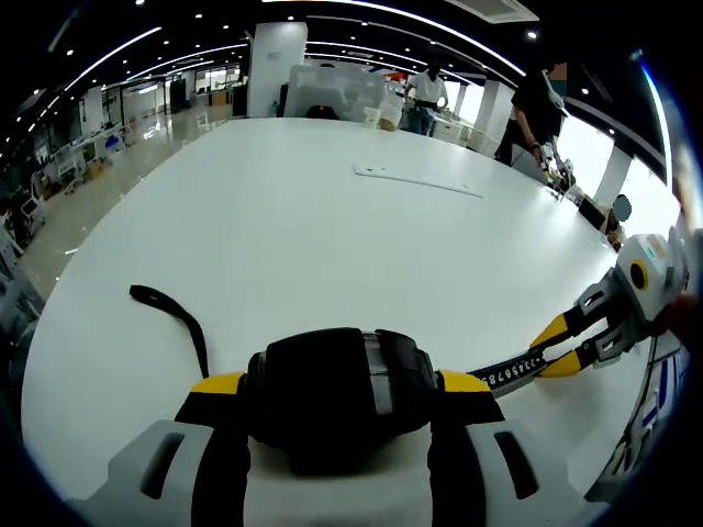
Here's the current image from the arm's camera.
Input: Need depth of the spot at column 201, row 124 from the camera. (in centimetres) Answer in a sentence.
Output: The distance between the lens and the spot at column 201, row 124 is 324.9 centimetres.
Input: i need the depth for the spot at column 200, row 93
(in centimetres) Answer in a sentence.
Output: The range from the camera to the spot at column 200, row 93 is 326.2 centimetres.
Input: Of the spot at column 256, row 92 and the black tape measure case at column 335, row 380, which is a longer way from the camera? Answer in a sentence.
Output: Given the spot at column 256, row 92 and the black tape measure case at column 335, row 380, the farther one from the lens is the spot at column 256, row 92.
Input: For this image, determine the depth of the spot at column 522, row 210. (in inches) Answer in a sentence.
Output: The depth of the spot at column 522, row 210 is 18.6 inches.
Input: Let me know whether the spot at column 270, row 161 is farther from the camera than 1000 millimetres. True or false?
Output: False.
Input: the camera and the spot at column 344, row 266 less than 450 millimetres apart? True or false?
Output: True.
